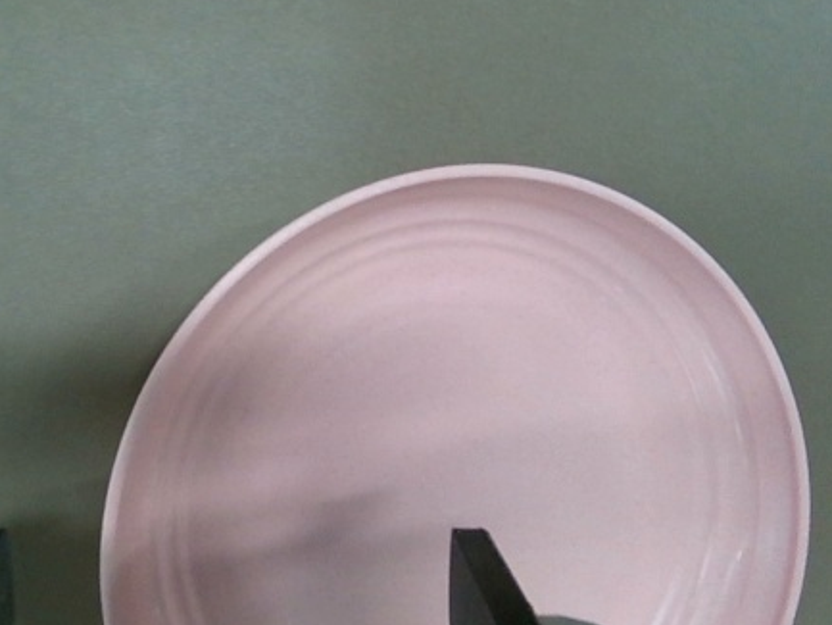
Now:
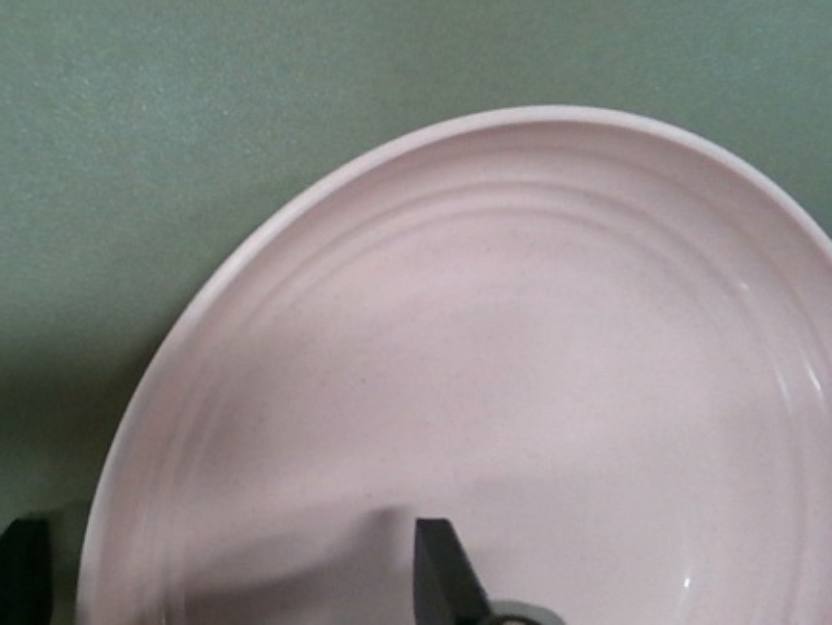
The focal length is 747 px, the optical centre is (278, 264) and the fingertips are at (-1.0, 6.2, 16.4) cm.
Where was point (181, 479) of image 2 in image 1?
[184, 457]
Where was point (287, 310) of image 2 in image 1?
[265, 326]
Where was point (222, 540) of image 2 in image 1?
[219, 506]
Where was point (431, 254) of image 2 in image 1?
[385, 279]
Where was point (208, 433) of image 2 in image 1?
[204, 422]
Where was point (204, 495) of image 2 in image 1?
[203, 470]
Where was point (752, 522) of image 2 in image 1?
[671, 499]
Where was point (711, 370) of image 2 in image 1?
[631, 371]
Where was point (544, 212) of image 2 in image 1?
[481, 243]
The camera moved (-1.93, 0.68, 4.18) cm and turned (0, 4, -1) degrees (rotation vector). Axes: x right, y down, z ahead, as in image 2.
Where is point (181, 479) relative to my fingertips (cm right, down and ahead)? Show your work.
Match in image 1: (184, 457)
Lens distortion: small
Corrected for the turn = (184, 457) rotated by (0, -4, 1) degrees = (127, 457)
Parallax in x = 127 - 181 = -54 px
Pixels from centre = 127 - 278 = -151 px
Depth = (focal length × move right - pixels from centre × move ahead) / parallax = (747 × (-1.93) - (-151) × 4.18) / (-54) = (-1441.71 - (-631.18)) / (-54) = -810.53 / (-54) = 15.0 cm
Right of the camera = (x - centre x) × depth / focal length = (181 - 278) × 15.0 / 747 = -1.9 cm
Down from the camera = (y - centre y) × depth / focal length = (479 - 264) × 15.0 / 747 = 4.3 cm
Offset = (right, down, depth) - fingertips = (-1.9, 4.3, 15.0) - (-1.0, 6.2, 16.4) = (-0.9, -1.9, -1.4) cm
Is that point where the fingertips would close? no
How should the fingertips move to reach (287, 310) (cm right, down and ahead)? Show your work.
Match in image 1: (265, 326)
Lens distortion: small
Corrected for the turn = (265, 326) rotated by (0, -4, 1) degrees = (212, 326)
Parallax in x = 212 - 287 = -75 px
Pixels from centre = 212 - 278 = -66 px
Depth = (focal length × move right - pixels from centre × move ahead) / parallax = (747 × (-1.93) - (-66) × 4.18) / (-75) = (-1441.71 - (-275.88)) / (-75) = -1165.83 / (-75) = 15.5 cm
Right of the camera = (x - centre x) × depth / focal length = (287 - 278) × 15.5 / 747 = 0.2 cm
Down from the camera = (y - centre y) × depth / focal length = (310 - 264) × 15.5 / 747 = 1.0 cm
Offset = (right, down, depth) - fingertips = (0.2, 1.0, 15.5) - (-1.0, 6.2, 16.4) = (1.2, -5.2, -0.9) cm
Is that point where the fingertips would close? no
